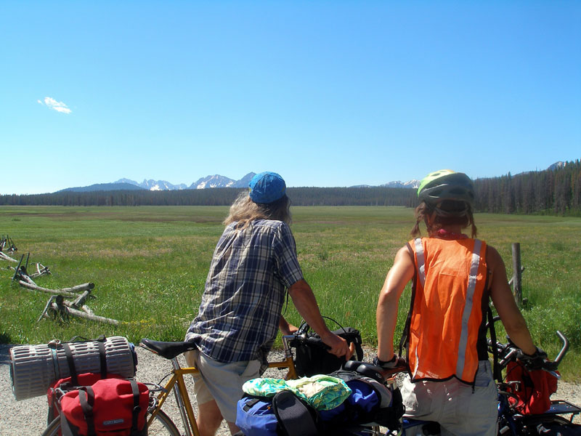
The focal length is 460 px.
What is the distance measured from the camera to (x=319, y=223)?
77062mm

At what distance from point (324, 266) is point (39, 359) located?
17.4 metres

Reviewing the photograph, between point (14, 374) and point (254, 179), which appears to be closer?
point (14, 374)

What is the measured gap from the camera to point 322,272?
52.9 feet

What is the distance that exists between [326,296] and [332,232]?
41641 mm

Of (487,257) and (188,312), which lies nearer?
(487,257)

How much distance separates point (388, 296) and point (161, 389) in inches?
53.9

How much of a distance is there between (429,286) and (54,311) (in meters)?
7.78

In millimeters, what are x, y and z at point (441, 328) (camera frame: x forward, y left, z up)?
(1979, -647, -476)

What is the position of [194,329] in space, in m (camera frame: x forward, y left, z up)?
(2.72, 0.56, -0.66)

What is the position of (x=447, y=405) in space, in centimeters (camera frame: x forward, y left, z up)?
(204, -70, -83)

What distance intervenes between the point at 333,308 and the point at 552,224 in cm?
6819

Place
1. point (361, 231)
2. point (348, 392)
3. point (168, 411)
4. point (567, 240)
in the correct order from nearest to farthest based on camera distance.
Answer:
point (348, 392), point (168, 411), point (567, 240), point (361, 231)

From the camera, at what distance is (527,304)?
8.84 m

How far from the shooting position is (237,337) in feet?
8.40

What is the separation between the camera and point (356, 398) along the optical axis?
1.70 metres

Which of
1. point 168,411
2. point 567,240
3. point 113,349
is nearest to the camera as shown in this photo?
point 113,349

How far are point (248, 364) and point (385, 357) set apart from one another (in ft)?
2.74

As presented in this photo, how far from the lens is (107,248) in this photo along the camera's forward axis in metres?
28.7

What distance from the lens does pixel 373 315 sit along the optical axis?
7.17 metres

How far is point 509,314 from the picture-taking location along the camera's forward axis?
2059 millimetres

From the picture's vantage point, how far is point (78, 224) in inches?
2621
